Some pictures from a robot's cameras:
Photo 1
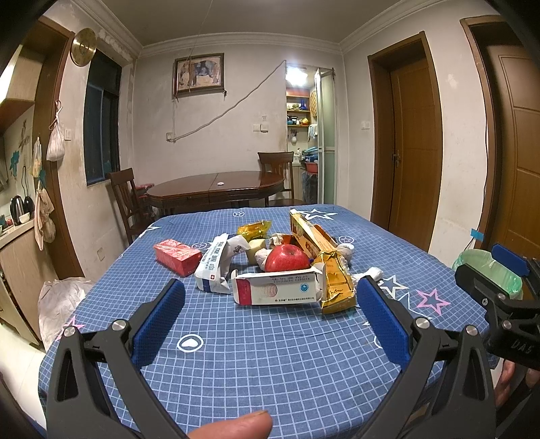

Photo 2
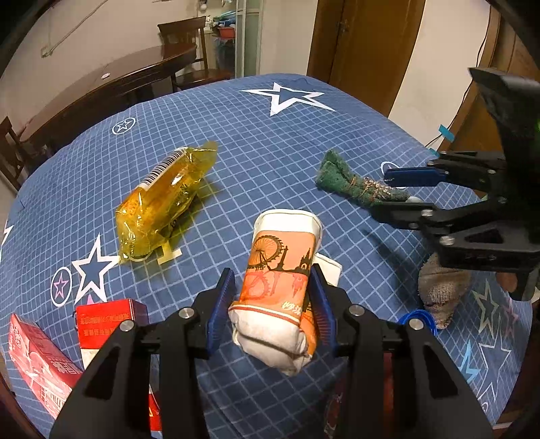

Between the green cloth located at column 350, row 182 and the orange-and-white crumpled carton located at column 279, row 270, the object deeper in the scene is the green cloth.
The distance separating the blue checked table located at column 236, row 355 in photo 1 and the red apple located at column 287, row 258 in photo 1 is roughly 0.165 metres.
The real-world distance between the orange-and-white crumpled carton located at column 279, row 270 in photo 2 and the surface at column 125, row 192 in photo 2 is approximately 0.188 metres.
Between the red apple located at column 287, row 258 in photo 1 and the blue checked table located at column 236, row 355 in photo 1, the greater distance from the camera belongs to the red apple.
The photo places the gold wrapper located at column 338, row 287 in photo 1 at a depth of 0.272 metres.
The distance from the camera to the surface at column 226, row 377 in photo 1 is 0.181 metres.
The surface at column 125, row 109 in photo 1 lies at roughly 1.732 metres from the camera.
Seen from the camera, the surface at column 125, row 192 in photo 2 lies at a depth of 0.180 metres.
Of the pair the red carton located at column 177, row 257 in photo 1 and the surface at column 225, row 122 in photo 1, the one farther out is the surface at column 225, row 122 in photo 1.
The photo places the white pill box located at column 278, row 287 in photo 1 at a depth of 0.283 metres.
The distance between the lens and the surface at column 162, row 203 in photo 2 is 0.137 metres.
